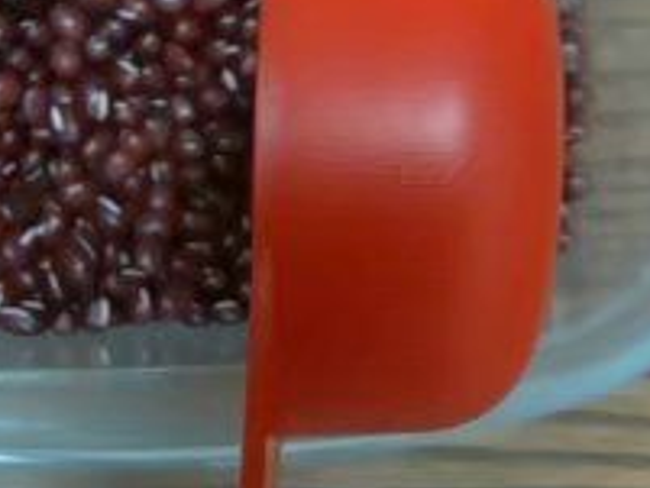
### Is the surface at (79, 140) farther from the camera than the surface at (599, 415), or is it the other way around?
The more distant is the surface at (599, 415).

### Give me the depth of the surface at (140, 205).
Close to 17.2 centimeters.

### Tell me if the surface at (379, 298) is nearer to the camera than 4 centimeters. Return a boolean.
False

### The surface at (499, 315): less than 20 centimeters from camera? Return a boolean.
True

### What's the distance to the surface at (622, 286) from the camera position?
Depth: 15.8 centimeters.

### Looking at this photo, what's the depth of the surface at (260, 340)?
About 9.2 centimeters from the camera.

